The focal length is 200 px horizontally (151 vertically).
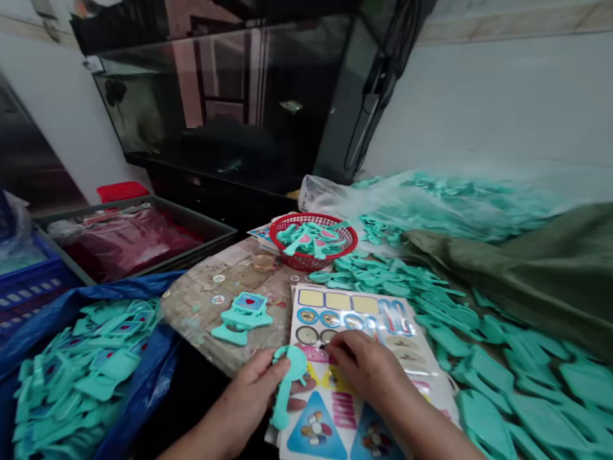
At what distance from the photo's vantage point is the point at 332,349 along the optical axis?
29.2 cm

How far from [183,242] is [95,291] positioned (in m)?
0.544

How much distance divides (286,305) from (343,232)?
0.249 metres

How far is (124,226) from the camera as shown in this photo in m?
0.796

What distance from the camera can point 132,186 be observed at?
1221 millimetres

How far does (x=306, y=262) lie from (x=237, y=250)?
0.653 feet

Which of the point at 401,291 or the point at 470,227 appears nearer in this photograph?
the point at 401,291

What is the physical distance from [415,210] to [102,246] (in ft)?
4.116

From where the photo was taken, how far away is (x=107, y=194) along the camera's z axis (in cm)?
120.1

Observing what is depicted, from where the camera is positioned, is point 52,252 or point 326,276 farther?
point 52,252

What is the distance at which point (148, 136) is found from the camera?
99.2cm

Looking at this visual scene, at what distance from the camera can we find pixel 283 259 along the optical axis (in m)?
0.494

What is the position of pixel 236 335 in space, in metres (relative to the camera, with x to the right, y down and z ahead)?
(-0.114, 0.228, 0.302)

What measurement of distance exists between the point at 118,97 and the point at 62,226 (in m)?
0.880

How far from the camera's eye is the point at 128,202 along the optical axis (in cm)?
109.1

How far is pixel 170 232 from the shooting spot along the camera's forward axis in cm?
89.9

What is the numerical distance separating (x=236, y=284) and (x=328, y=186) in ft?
1.529

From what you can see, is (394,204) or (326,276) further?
(394,204)

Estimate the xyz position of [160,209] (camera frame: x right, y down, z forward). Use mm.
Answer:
(-942, -175, 1157)

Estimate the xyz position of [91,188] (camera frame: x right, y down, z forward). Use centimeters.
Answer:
(-152.8, -39.5, 119.9)

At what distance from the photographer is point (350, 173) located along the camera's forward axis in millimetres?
1084
